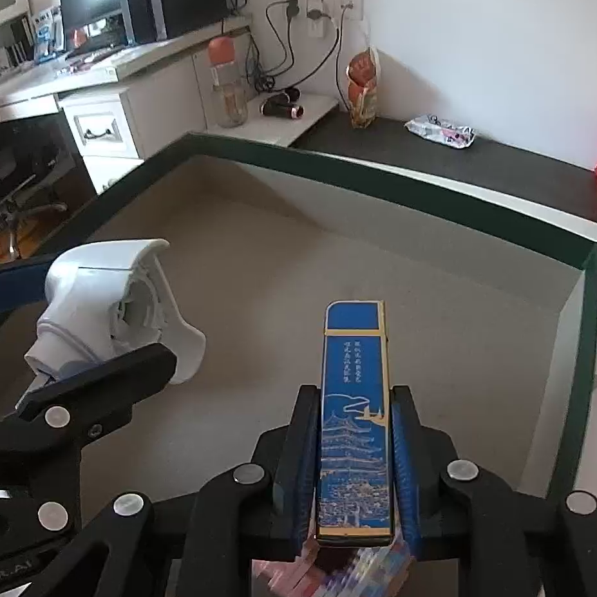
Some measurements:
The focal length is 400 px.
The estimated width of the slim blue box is 18 mm.
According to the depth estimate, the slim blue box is 107 mm from the camera.
